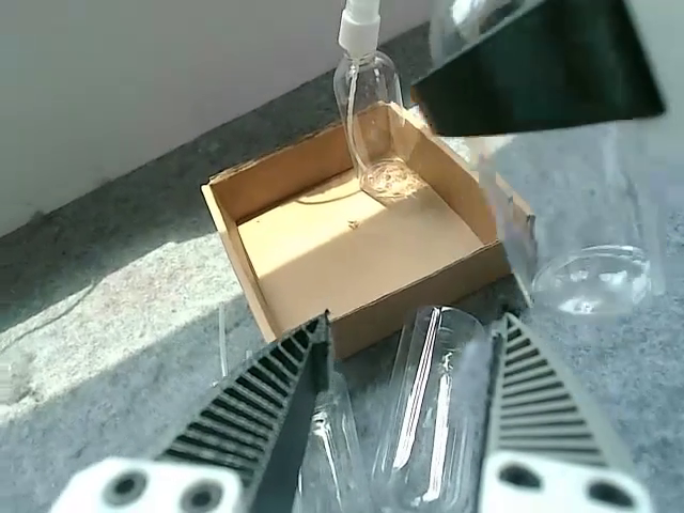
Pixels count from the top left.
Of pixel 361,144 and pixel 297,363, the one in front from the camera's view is pixel 297,363.
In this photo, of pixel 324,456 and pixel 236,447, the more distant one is pixel 324,456.
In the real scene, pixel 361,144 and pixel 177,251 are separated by 15 cm, point to point.
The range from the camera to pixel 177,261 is 35 cm.
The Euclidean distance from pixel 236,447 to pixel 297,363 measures 3 cm.
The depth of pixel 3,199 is 40 cm.
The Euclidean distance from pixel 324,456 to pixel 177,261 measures 18 cm.
